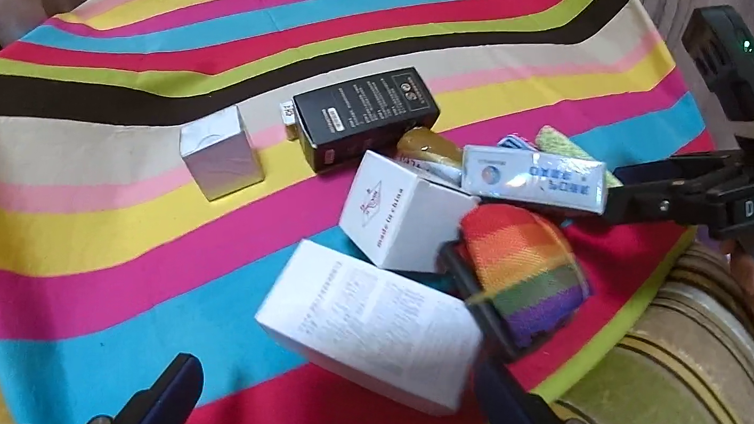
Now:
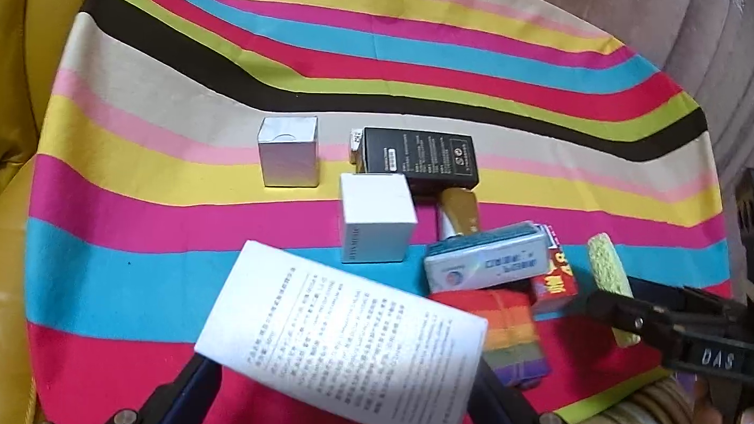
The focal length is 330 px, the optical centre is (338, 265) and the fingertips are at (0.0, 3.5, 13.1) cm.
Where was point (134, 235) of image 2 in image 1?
[94, 311]
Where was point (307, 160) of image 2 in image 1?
[242, 155]
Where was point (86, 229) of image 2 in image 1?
[44, 328]
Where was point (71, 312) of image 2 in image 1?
[67, 421]
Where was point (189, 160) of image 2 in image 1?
[122, 206]
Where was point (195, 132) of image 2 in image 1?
[117, 175]
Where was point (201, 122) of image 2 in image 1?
[120, 163]
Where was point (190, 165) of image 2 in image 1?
[125, 212]
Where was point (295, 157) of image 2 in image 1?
[229, 157]
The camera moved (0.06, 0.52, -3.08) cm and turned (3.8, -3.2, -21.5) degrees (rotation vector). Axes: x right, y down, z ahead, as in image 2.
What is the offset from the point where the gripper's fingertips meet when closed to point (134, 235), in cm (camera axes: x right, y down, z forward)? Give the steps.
Match in image 1: (94, 311)
Lens distortion: too large to triangulate
Depth ≈ 20.0 cm
Right of the camera ≈ -14.4 cm
Down from the camera ≈ -2.1 cm
Offset = (right, down, depth) − fingertips = (-14.4, -2.1, 20.0) − (0.0, 3.5, 13.1) = (-14.4, -5.6, 6.9) cm
Between the fingers? no
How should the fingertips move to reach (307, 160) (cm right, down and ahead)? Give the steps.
Match in image 1: (242, 155)
Lens distortion: small
With the camera's turn undone = (242, 155) rotated by (-3.8, 3.2, 21.5) degrees = (304, 156)
Parallax in y = 156 − 160 = -4 px, too small to triangulate
Depth ≈ 21.8 cm
Right of the camera ≈ -2.1 cm
Down from the camera ≈ -7.2 cm
Offset = (right, down, depth) − fingertips = (-2.1, -7.2, 21.8) − (0.0, 3.5, 13.1) = (-2.1, -10.7, 8.7) cm
Between the fingers? no
